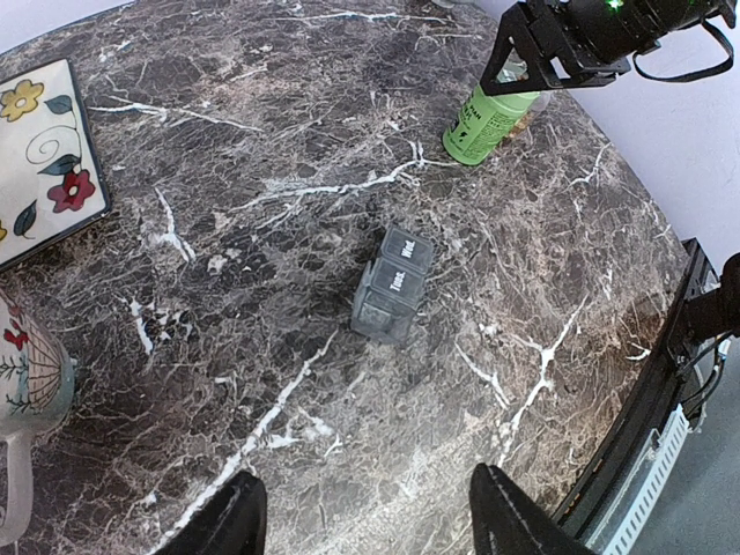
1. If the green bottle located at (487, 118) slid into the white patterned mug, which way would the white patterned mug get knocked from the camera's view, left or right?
left
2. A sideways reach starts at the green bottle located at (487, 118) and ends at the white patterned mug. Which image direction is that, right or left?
left
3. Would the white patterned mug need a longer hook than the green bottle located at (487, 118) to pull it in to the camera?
no
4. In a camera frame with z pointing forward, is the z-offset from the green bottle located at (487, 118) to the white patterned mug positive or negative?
negative
